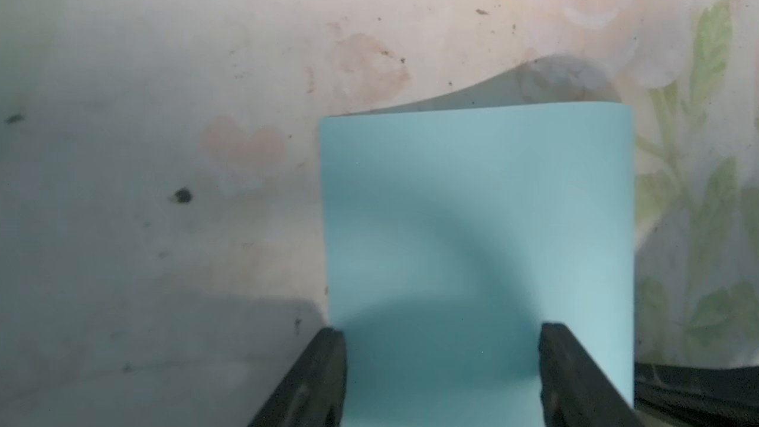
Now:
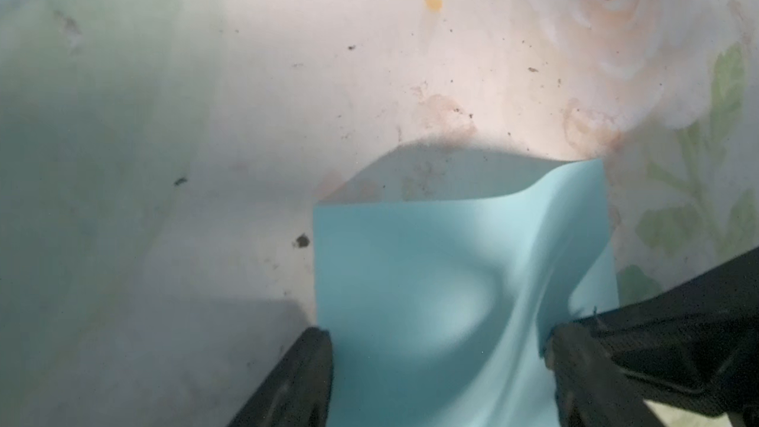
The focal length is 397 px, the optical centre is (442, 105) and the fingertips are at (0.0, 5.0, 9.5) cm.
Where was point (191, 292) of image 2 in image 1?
[40, 250]
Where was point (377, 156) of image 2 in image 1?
[281, 101]
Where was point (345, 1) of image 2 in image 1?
out of view
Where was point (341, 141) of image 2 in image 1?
[234, 81]
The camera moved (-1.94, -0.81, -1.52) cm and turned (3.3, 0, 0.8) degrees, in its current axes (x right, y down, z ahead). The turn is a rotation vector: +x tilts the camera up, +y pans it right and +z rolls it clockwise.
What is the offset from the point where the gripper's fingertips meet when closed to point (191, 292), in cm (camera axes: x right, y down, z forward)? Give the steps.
In image 1: (40, 250)
Lens distortion: small
With the camera's turn undone = (40, 250) rotated by (-3.3, 0, -0.8) degrees = (33, 282)
Parallax in x = 33 - 191 = -158 px
Pixels from centre = 33 - 442 = -409 px
Depth = (focal length * move right - pixels from centre * move ahead) / parallax = (397 * (-1.94) - (-409) * (-1.52)) / (-158) = (-770.18 - 621.68) / (-158) = -1391.86 / (-158) = 8.8 cm
Right of the camera ~ -5.6 cm
Down from the camera ~ 3.8 cm
From the fingertips = (right, down, depth) - fingertips = (-5.6, 3.8, 8.8) - (0.0, 5.0, 9.5) = (-5.6, -1.2, -0.7) cm
Between the fingers? no
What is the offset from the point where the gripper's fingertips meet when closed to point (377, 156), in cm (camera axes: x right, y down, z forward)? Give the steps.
In image 1: (281, 101)
Lens distortion: small
With the camera's turn undone = (281, 101) rotated by (-3.3, 0, -0.8) degrees = (281, 126)
Parallax in x = 281 - 377 = -96 px
Pixels from centre = 281 - 442 = -161 px
Depth = (focal length * move right - pixels from centre * move ahead) / parallax = (397 * (-1.94) - (-161) * (-1.52)) / (-96) = (-770.18 - 244.72) / (-96) = -1014.9 / (-96) = 10.6 cm
Right of the camera = (x - centre x) * depth / focal length = (377 - 442) * 10.6 / 397 = -1.7 cm
Down from the camera = (y - centre y) * depth / focal length = (156 - 105) * 10.6 / 397 = 1.4 cm
From the fingertips = (right, down, depth) - fingertips = (-1.7, 1.4, 10.6) - (0.0, 5.0, 9.5) = (-1.7, -3.6, 1.1) cm
Between the fingers? no
